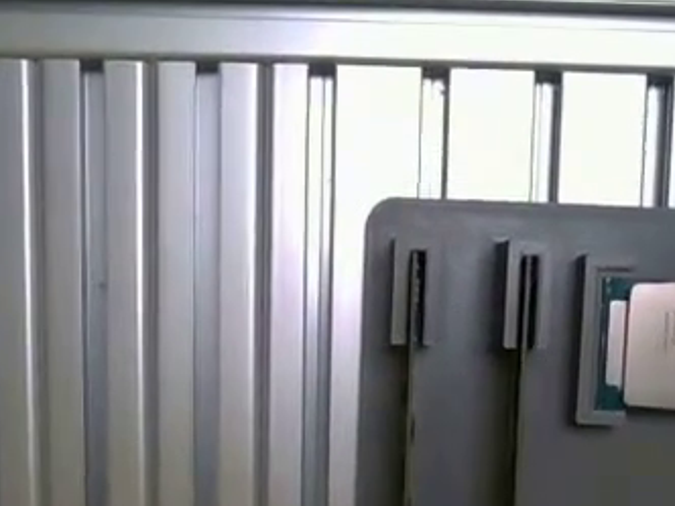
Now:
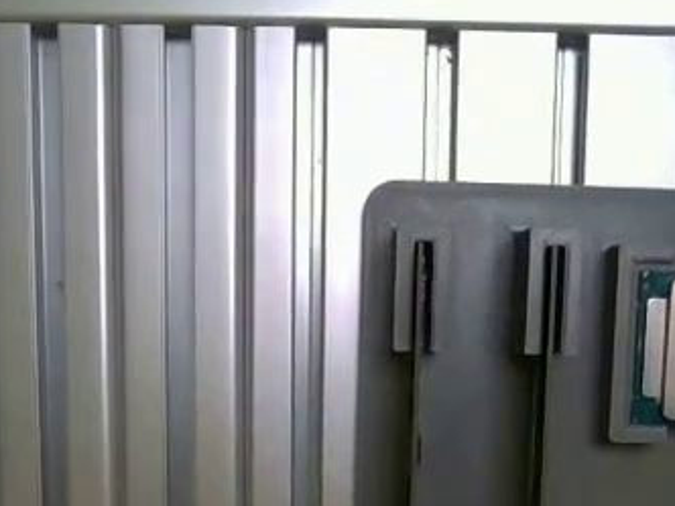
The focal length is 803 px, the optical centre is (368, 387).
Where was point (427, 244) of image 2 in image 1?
[421, 253]
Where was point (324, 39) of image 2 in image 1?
[333, 74]
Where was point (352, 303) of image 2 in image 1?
[356, 304]
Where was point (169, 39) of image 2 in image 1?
[199, 73]
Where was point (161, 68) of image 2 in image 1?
[192, 98]
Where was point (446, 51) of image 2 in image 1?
[439, 85]
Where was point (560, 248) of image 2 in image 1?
[533, 258]
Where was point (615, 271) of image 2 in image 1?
[582, 277]
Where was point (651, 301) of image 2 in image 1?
[613, 303]
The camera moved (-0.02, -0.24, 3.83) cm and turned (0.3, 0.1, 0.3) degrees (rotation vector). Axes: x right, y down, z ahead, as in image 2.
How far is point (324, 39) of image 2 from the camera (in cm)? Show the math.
Same point in image 1: (333, 74)
Lens distortion: small
Corrected for the turn = (333, 74) rotated by (-0.3, -0.1, -0.3) degrees = (330, 79)
Disparity in y = 79 - 39 = 40 px
Pixels from centre = 79 - 387 = -308 px
Depth = (focal length * move down - pixels from centre * move ahead) / disparity = (803 * (-0.24) - (-308) * 3.83) / 40 = (-192.72 - (-1179.64)) / 40 = 986.92 / 40 = 24.7 cm
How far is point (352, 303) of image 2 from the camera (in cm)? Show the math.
Same point in image 1: (356, 304)
Lens distortion: small
Corrected for the turn = (356, 304) rotated by (-0.3, -0.1, -0.3) degrees = (354, 308)
Disparity in y = 308 - 303 = 5 px, too small to triangulate
Depth ~ 24.5 cm
